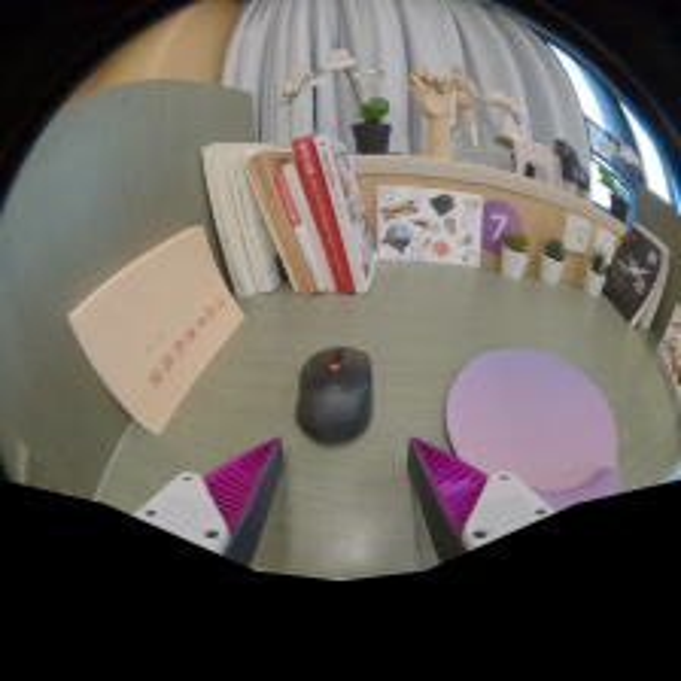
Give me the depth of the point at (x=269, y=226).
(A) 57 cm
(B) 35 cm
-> (B)
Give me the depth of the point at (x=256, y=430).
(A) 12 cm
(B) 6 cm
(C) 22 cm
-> (C)
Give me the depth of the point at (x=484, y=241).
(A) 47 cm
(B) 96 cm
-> (A)
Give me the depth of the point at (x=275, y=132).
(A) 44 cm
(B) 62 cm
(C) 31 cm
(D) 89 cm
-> (B)
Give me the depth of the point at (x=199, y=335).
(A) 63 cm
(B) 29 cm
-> (B)
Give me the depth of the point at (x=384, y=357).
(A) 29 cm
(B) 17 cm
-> (A)
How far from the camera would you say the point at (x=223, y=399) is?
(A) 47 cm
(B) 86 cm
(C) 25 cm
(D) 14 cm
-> (C)
